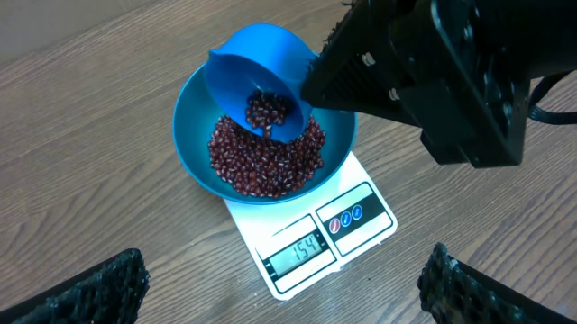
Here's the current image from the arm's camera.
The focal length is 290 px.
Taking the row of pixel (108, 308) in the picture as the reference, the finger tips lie above it.
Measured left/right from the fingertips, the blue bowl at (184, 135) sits 10 cm to the left.
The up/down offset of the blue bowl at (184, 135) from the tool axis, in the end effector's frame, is 3 cm down.
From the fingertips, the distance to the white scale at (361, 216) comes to 23 cm.
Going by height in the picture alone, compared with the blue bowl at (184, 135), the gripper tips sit lower.
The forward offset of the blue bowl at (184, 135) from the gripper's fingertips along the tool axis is 19 cm.
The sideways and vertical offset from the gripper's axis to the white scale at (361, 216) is 8 cm to the right and 12 cm down.
